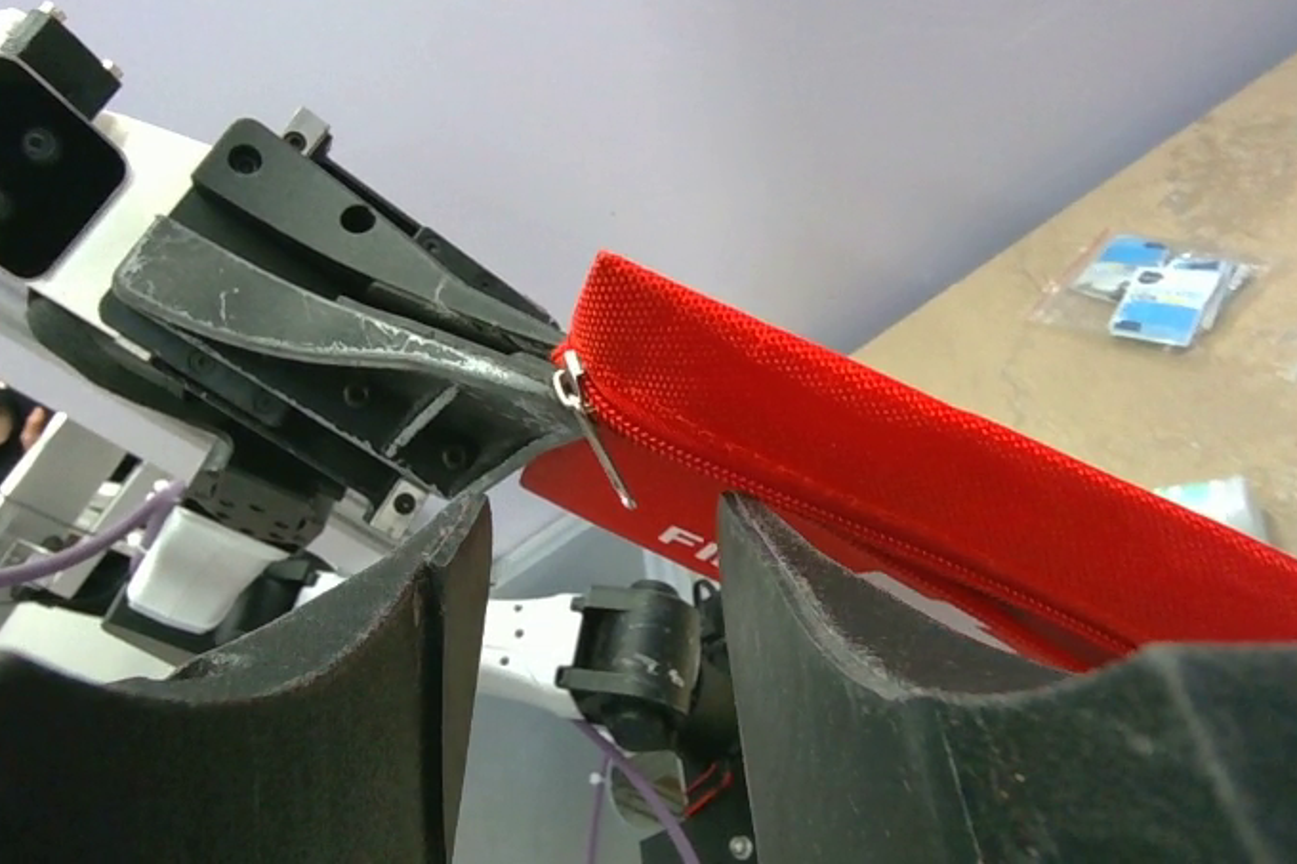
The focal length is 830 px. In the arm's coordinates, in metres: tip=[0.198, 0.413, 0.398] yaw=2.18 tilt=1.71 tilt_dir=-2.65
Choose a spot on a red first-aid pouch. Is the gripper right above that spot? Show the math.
Red first-aid pouch: at (1044, 550)
Spot straight below the gripper: below the image
Gap right in the image ≈ 0.057 m
Gap up in the image ≈ -0.011 m (measured parallel to the ground, though from here the point appears above the landing spot)
Image right, in the arm's axes = (cos(yaw), sin(yaw)) = (cos(2.18), sin(2.18)) = (-0.572, 0.820)
Image up, in the arm's axes = (-sin(yaw), cos(yaw)) = (-0.820, -0.572)
Move = gap right × image right + gap up × image up = 0.057 × (-0.572, 0.820) + (-0.011) × (-0.820, -0.572) = (-0.024, 0.053) m
Goal = tip + move = (0.198, 0.413) + (-0.024, 0.053) = (0.174, 0.466) m
Length of the move = √((-0.024)² + 0.053²) = 0.058 m
Lined up (within 0.02 m)? 0.058 ≥ 0.02, so no
